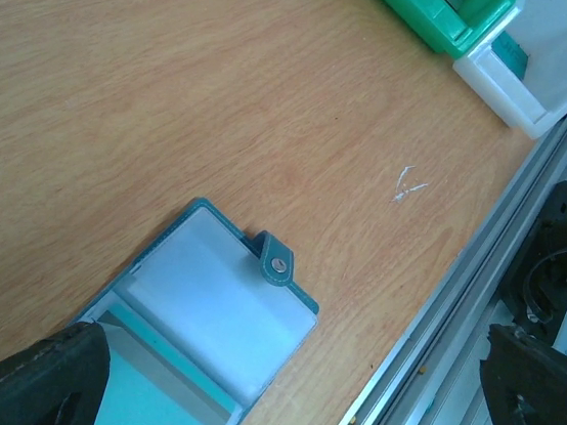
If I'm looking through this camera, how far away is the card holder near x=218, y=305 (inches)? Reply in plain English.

I'd say 8.6 inches.

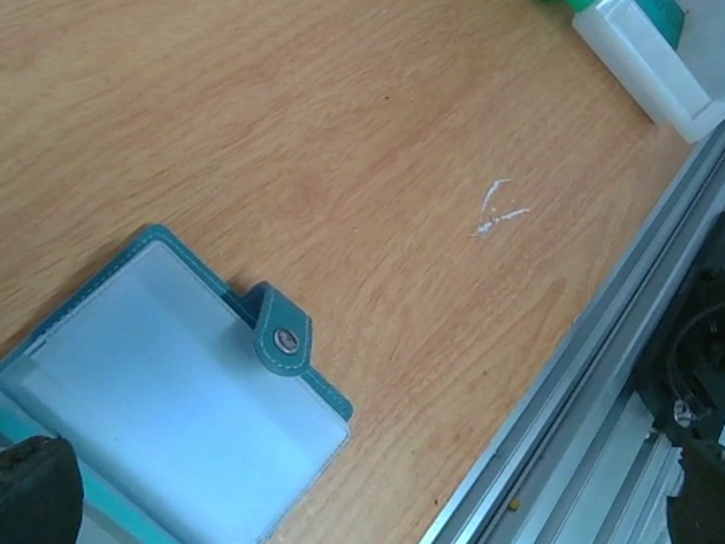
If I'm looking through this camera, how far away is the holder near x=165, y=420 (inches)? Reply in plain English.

I'd say 8.0 inches.

